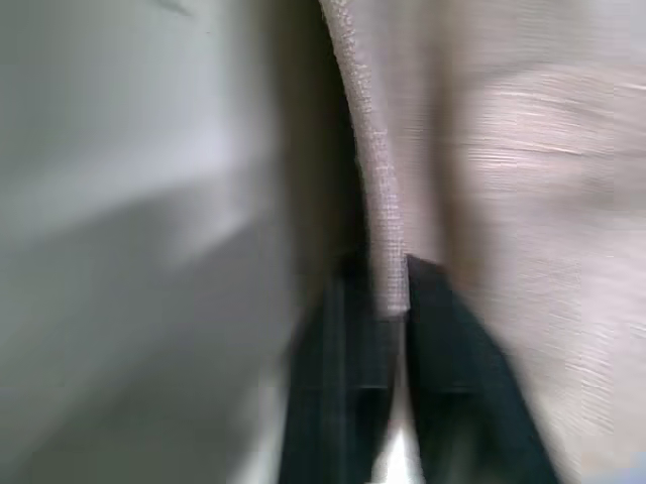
**Question:** Estimate how far the spot at pixel 153,226 lies from the spot at pixel 426,439 in the physical scene.
1: 0.134 m
2: 0.063 m
3: 0.092 m
**Answer:** 2

**Question:** Where along the depth axis is the spot at pixel 436,357, counting from the camera?
1: 0.065 m
2: 0.039 m
**Answer:** 1

**Question:** So how far away from us is the spot at pixel 366,350 in this picture?
1: 0.130 m
2: 0.262 m
3: 0.065 m
**Answer:** 3

**Question:** Looking at this photo, what's the depth of the spot at pixel 262,188?
1: 0.186 m
2: 0.045 m
3: 0.091 m
**Answer:** 3

**Question:** Estimate, in the real 3D scene, the distance from the spot at pixel 366,350 to the spot at pixel 436,357.
1: 0.011 m
2: 0.024 m
**Answer:** 1

**Question:** How much distance separates the camera from the spot at pixel 392,289?
1: 0.127 m
2: 0.072 m
3: 0.041 m
**Answer:** 2

**Question:** For this image, determine the depth of the spot at pixel 153,226.
1: 0.078 m
2: 0.111 m
**Answer:** 1

